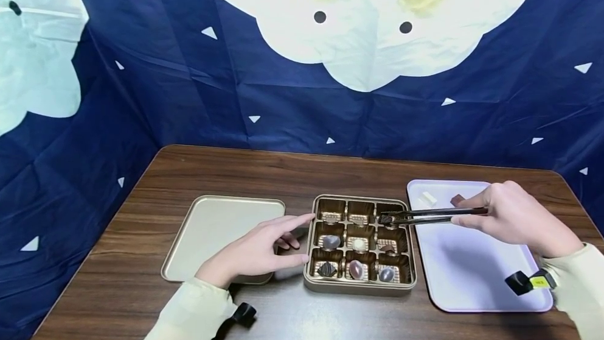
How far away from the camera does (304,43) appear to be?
484 millimetres

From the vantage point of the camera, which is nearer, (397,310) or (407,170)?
(397,310)

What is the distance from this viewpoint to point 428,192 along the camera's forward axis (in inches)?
24.05

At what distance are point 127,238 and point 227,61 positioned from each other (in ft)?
1.322

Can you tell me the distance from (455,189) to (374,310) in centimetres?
34.5

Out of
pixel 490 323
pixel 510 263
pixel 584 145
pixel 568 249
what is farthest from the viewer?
pixel 584 145

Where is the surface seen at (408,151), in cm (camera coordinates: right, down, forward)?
(25.2, -5.0, 65.4)

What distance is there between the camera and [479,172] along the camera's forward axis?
65.8 centimetres

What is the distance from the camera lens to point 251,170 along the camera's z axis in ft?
2.260

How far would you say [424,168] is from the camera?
67.4cm

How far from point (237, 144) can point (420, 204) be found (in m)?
0.461

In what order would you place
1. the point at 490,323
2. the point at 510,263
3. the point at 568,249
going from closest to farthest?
the point at 568,249 < the point at 490,323 < the point at 510,263

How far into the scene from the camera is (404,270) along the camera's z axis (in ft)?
1.603

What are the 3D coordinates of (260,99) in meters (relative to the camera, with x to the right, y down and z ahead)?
(-0.084, -0.159, 0.602)

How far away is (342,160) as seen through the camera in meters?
0.702

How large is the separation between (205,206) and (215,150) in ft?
0.633

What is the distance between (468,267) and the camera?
50.7cm

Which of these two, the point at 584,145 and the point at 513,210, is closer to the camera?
the point at 513,210

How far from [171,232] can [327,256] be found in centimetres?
30.5

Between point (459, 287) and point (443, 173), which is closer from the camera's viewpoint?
point (459, 287)

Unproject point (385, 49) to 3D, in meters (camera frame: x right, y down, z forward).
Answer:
(0.134, -0.216, 0.447)

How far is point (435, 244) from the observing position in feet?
1.778

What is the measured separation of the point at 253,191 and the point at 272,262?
233 mm
